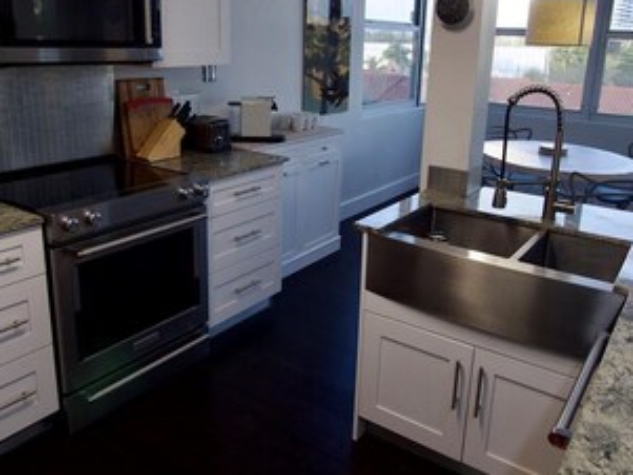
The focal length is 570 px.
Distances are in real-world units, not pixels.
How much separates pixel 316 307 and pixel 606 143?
141 inches

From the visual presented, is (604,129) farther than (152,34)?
Yes

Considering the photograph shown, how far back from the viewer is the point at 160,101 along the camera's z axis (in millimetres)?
2944

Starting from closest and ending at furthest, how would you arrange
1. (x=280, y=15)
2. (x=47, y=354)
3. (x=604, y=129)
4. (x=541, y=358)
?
(x=541, y=358) → (x=47, y=354) → (x=280, y=15) → (x=604, y=129)

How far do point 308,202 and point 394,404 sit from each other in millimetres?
1770

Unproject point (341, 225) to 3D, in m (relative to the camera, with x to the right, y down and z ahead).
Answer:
(0.20, -0.12, 4.76)

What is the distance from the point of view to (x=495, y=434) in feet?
6.40

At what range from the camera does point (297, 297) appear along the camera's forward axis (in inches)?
137

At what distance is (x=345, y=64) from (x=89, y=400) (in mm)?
3273

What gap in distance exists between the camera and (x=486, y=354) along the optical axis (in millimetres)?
1869

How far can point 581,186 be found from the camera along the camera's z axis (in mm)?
4278

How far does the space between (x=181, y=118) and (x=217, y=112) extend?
44cm

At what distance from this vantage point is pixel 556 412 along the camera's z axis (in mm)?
1802

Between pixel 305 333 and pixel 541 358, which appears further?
pixel 305 333

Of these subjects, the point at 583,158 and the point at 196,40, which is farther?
the point at 583,158

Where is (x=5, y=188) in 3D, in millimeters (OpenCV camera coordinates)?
(-1309, -218, 2355)

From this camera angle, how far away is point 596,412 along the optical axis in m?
1.08

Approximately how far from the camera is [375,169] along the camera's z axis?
527 cm

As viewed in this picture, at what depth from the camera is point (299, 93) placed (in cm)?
421

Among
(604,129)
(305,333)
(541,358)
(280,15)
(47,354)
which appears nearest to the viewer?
(541,358)

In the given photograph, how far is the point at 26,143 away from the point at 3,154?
11cm

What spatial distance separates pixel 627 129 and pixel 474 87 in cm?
350

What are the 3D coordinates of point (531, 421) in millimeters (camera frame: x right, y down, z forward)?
(669, 563, 1863)
